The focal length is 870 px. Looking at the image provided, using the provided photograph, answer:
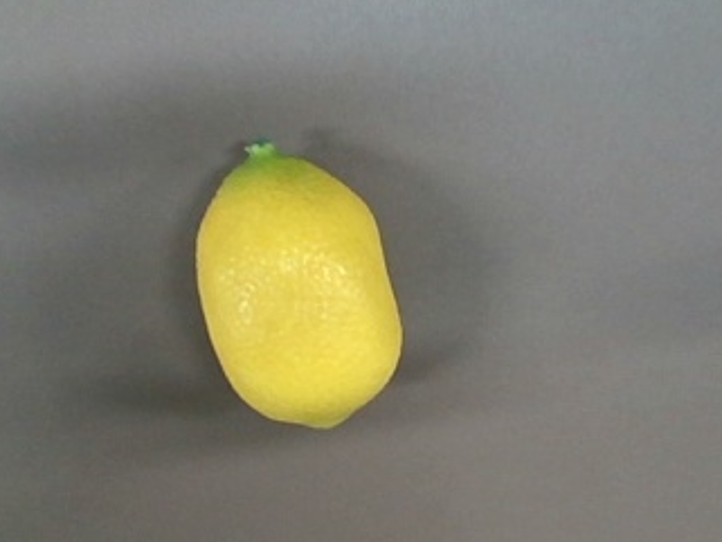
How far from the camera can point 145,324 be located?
311mm

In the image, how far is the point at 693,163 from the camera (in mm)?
293

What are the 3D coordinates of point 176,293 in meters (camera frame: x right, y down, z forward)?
(-0.065, 0.008, 0.307)

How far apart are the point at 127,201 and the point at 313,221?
0.079 metres

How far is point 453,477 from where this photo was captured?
0.328 metres

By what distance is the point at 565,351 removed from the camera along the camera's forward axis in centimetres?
31.3

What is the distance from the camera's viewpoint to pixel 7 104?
0.288 meters

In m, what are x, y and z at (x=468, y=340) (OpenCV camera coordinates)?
(0.039, 0.025, 0.312)

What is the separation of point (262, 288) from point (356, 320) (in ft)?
0.095

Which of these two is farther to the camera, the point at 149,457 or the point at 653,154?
the point at 149,457

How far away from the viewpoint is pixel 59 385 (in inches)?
12.49

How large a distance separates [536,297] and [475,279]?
0.075 ft

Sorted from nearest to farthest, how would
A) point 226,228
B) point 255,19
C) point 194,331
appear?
1. point 226,228
2. point 255,19
3. point 194,331

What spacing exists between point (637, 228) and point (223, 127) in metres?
0.145

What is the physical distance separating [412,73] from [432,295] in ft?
0.252

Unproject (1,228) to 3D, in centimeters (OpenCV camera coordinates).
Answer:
(-12.3, -1.5, 30.0)

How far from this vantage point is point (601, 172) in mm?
294

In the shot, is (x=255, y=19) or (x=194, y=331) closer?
(x=255, y=19)

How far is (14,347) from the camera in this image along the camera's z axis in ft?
1.026

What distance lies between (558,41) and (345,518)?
7.51 inches

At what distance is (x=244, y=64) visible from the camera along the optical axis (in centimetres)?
28.4

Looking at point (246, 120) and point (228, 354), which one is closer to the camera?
point (228, 354)

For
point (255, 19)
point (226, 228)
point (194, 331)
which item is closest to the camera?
point (226, 228)
